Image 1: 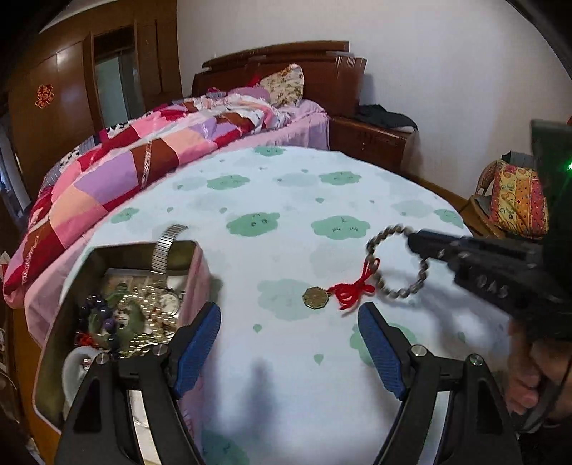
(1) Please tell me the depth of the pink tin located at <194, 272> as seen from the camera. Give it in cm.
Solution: 16.3 cm
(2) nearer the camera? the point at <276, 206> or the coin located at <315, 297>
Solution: the coin located at <315, 297>
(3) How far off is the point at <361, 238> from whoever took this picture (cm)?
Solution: 24.7 cm
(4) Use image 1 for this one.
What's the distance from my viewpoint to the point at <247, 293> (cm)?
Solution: 20.2 cm
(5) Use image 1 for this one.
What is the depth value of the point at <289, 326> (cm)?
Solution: 17.6 cm
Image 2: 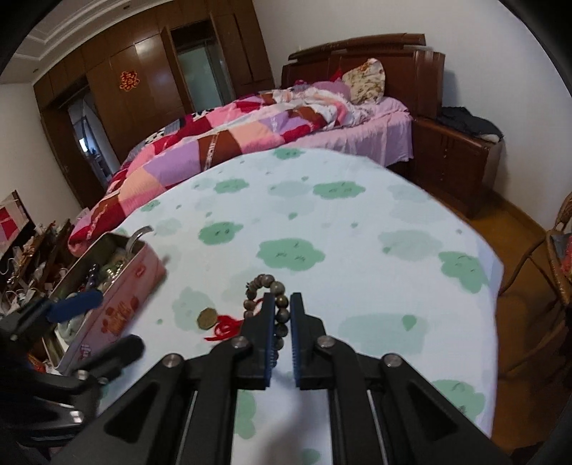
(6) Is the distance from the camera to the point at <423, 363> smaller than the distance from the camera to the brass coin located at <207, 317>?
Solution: yep
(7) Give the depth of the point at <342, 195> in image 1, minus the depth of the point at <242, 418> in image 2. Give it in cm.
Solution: 19.2 cm
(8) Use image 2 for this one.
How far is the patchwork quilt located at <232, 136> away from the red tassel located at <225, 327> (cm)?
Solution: 89.7 cm
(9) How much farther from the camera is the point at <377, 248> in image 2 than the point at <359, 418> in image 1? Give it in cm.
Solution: 8.2 cm
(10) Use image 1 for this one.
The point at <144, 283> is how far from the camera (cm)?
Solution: 20.0 cm
